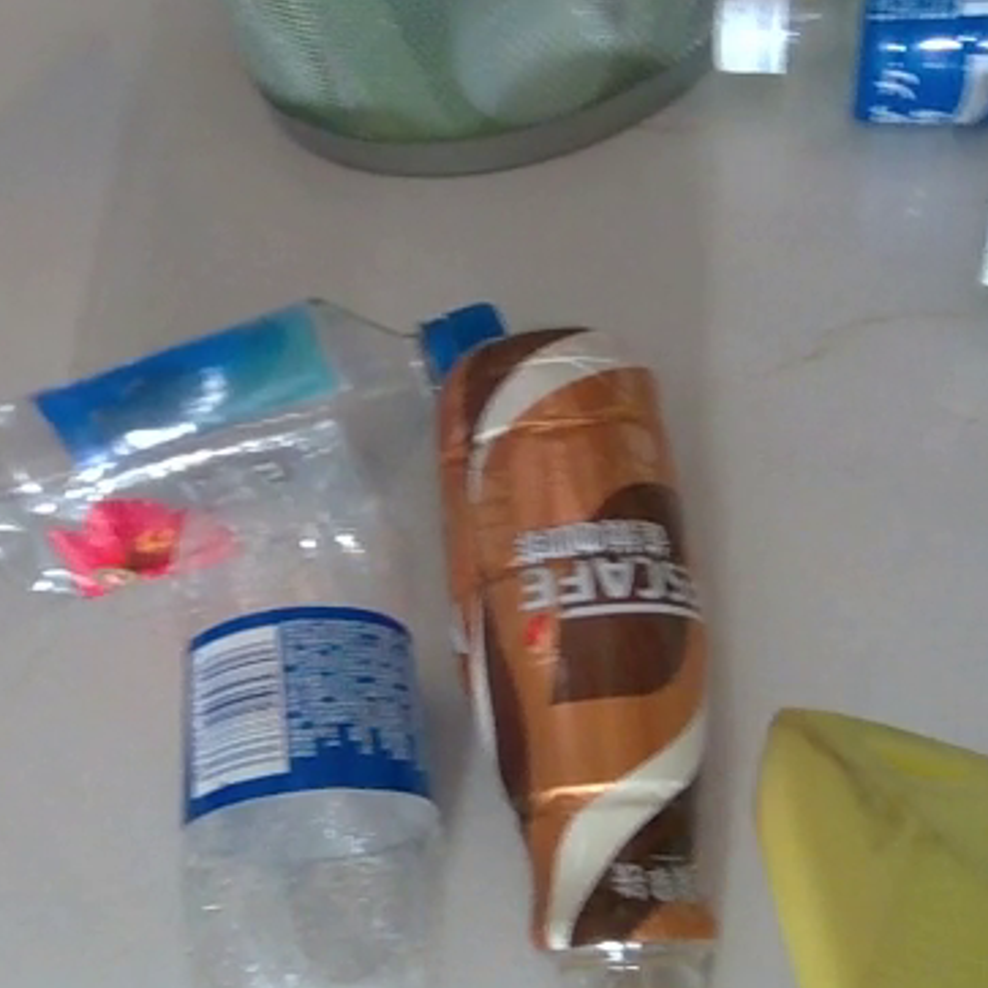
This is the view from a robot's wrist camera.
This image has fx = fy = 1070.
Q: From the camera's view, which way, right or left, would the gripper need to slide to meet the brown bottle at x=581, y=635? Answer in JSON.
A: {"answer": "right"}
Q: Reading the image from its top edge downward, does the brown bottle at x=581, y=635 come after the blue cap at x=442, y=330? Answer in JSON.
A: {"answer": "yes"}
